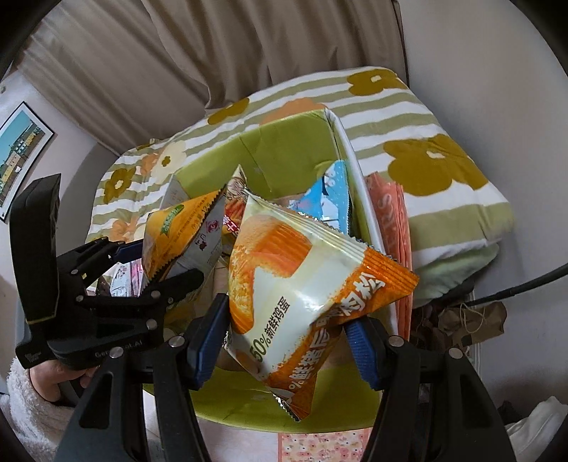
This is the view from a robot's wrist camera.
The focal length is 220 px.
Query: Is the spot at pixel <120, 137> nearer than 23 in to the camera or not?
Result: no
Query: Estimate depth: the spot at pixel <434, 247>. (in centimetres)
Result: About 33.8 cm from the camera.
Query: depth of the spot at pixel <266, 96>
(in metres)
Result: Maybe 0.802 m.
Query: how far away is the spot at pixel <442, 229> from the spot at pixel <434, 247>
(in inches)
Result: They're about 1.5 in apart.
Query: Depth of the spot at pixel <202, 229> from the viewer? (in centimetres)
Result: I'd say 15.3 cm.
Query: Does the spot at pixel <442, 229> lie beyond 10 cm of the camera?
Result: yes
